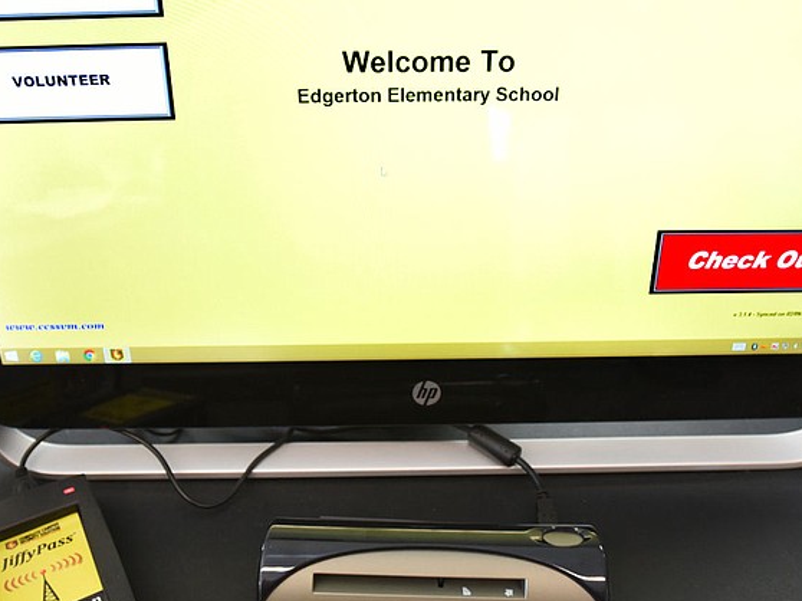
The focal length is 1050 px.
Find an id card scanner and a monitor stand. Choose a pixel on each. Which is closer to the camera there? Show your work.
Id card scanner: at (434, 577), depth ≈ 54.6 cm
Monitor stand: at (443, 446), depth ≈ 65.4 cm
Depths: 54.6 < 65.4
Closer: id card scanner
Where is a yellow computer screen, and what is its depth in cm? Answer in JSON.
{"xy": [420, 61], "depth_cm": 51.1}
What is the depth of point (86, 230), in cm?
54.2
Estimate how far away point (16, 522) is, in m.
0.580
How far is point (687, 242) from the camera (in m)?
0.559
